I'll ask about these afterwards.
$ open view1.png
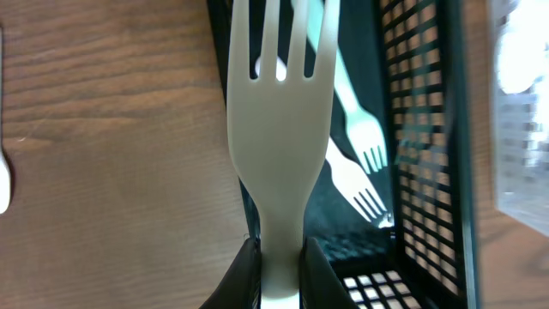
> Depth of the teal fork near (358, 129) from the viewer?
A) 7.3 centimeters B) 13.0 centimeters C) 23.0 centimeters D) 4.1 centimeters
C
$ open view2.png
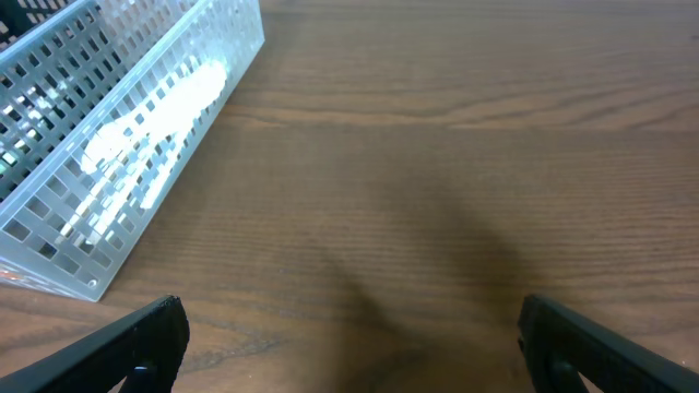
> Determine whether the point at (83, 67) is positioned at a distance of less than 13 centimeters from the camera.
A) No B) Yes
A
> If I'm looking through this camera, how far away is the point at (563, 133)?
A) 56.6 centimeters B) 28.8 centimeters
B
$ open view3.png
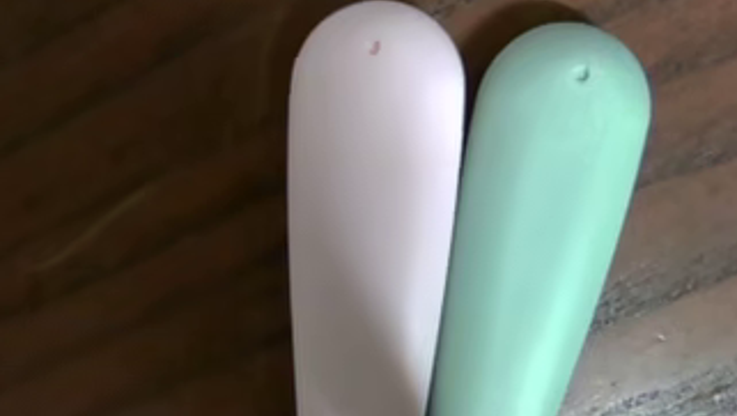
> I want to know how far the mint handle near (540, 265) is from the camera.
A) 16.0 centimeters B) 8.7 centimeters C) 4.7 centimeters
B
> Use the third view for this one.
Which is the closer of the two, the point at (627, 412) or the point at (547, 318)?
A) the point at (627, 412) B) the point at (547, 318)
B
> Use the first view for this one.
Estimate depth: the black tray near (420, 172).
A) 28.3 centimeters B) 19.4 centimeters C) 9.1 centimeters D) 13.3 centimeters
B
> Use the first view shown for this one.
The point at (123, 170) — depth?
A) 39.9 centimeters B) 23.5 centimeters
B
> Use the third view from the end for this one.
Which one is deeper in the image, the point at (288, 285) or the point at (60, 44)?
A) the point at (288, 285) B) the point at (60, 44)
B
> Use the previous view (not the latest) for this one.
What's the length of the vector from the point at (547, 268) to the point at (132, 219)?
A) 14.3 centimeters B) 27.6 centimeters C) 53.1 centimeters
B
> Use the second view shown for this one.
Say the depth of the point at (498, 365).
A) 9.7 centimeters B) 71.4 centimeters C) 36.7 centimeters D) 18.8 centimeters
D
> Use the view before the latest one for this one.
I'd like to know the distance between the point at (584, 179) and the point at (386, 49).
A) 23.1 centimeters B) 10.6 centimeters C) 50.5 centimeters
A
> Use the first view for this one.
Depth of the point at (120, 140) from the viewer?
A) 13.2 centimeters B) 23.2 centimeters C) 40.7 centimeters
B
